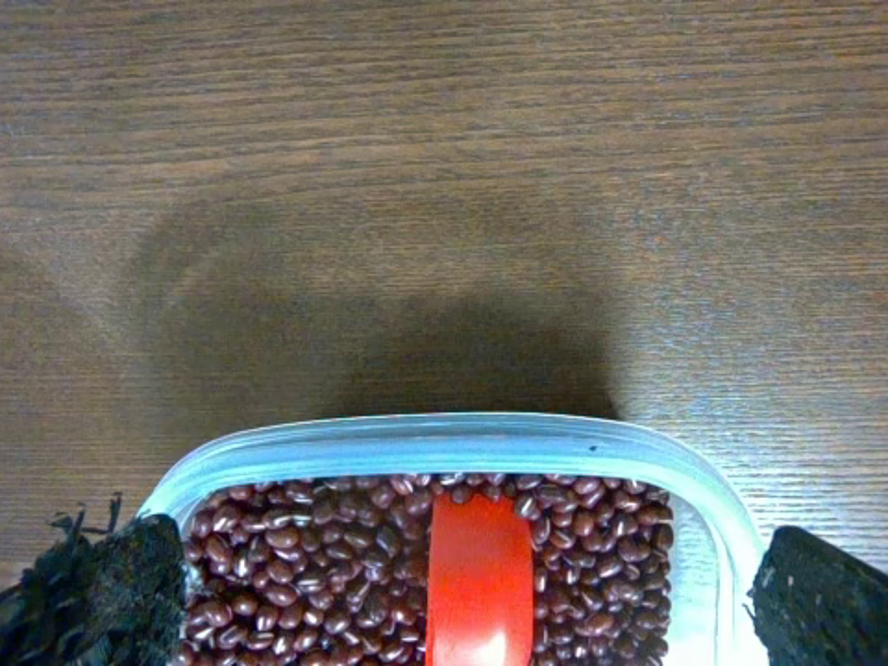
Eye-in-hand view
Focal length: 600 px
From what the wrist cam shows, up or down to be dead-on the red scoop at (481, 561)?
Should be down.
Moving forward 3 cm along where it's aimed, does the hand stay short of the red scoop at (481, 561)?
Yes.
